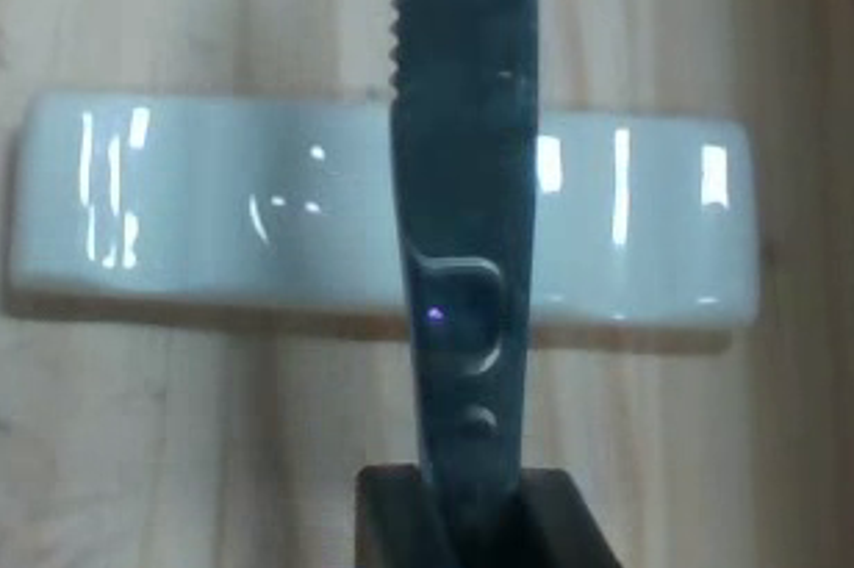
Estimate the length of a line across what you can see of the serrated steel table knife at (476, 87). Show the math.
Real size ≈ 1.4 cm
Edges: (395, 87), (536, 87)
Size in pixels = 536 - 395 = 141 px
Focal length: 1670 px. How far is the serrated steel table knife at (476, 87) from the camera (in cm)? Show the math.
Depth = focal length · real size / size in pixels = 1670 · 1.4 / 141 = 16.6 cm
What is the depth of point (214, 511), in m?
0.261
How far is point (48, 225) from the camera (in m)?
0.264
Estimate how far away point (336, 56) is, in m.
0.281
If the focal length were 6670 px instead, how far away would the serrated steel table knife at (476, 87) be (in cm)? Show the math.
Depth = focal length · real size / size in pixels = 6670 · 1.4 / 141 = 66.2 cm
